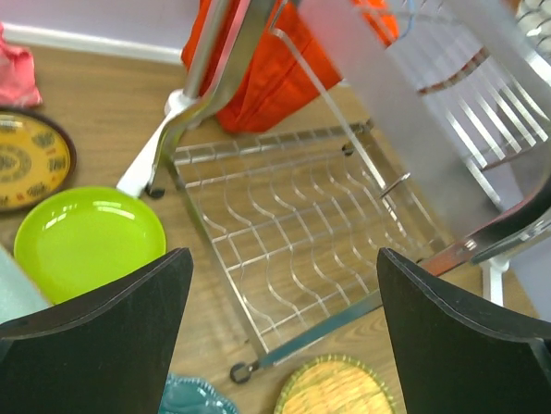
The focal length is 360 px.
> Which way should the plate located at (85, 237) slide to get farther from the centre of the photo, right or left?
Left.
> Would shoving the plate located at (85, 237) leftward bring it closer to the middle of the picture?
No.
